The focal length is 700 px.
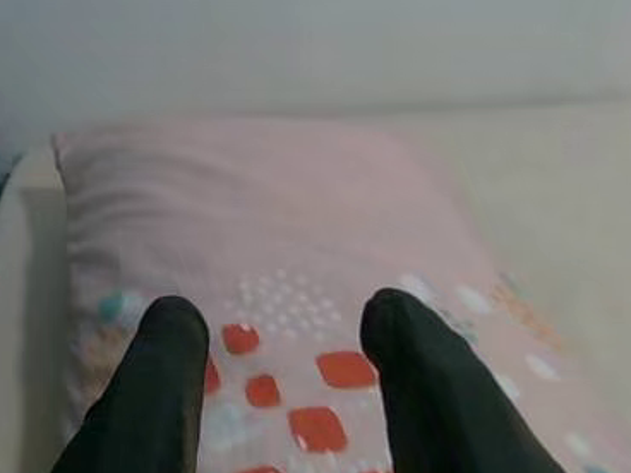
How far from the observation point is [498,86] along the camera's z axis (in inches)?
37.62

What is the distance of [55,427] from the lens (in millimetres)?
535

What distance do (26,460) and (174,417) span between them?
50.5 centimetres

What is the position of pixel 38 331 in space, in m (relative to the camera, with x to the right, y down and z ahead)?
(-0.247, 0.085, 0.606)

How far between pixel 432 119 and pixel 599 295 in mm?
332

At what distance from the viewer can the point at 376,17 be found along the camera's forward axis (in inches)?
33.64

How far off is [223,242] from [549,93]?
2.188 feet

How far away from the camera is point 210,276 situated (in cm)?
44.5

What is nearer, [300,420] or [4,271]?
[300,420]

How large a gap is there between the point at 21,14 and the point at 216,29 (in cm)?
22.0

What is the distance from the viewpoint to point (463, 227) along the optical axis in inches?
21.74

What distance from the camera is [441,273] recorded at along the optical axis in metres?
0.471

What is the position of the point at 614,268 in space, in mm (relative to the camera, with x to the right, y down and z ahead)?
(288, 30, 719)

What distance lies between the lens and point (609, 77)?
995 millimetres

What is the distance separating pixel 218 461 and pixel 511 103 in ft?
2.498

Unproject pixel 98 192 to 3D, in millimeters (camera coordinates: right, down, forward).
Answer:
(-175, -35, 550)

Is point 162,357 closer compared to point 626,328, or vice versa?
point 162,357

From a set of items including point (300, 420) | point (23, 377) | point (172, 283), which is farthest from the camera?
point (23, 377)

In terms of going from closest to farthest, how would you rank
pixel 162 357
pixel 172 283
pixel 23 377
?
pixel 162 357 < pixel 172 283 < pixel 23 377

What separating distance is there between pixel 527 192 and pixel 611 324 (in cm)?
20.1

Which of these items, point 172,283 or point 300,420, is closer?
point 300,420

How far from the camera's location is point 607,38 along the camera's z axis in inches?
37.69

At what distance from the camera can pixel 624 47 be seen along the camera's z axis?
97.1 cm
